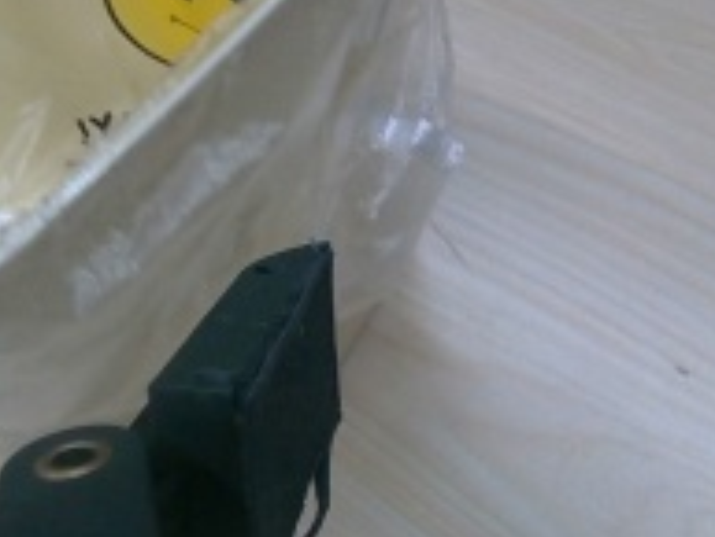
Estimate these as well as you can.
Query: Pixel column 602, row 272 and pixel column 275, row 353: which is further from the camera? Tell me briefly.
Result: Pixel column 602, row 272 sits farther back.
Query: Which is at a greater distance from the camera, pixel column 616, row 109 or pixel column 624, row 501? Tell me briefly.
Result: Farther: pixel column 616, row 109
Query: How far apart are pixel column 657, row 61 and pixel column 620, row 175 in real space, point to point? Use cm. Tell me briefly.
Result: Around 6.7 cm.
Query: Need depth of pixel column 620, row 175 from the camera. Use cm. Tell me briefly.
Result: 29.3 cm from the camera.
